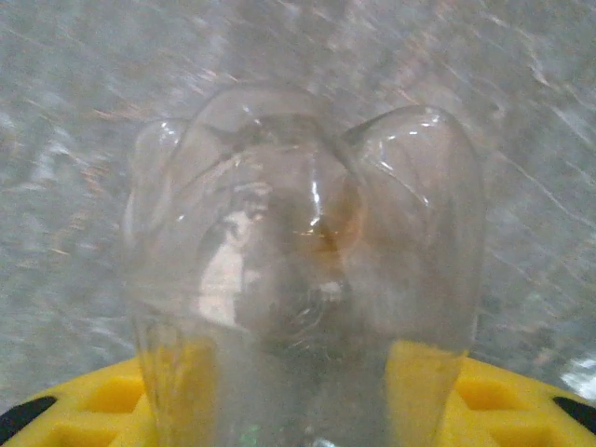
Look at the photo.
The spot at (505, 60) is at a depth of 4 in.
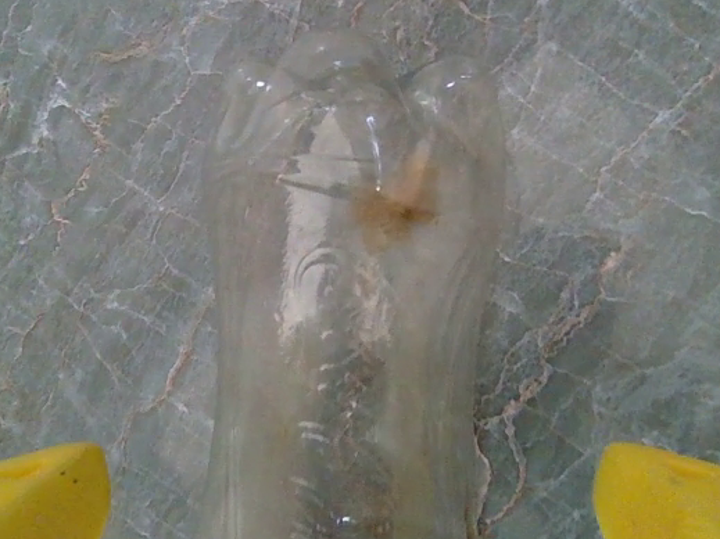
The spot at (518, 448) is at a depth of 5 in.
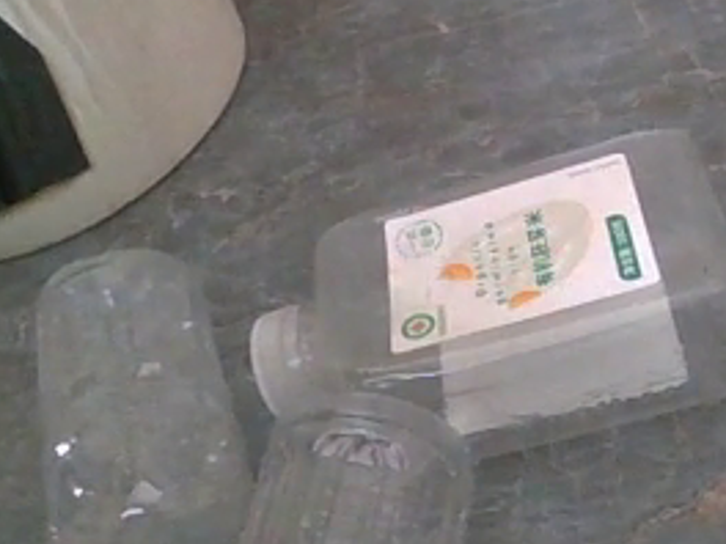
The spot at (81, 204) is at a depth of 20 in.
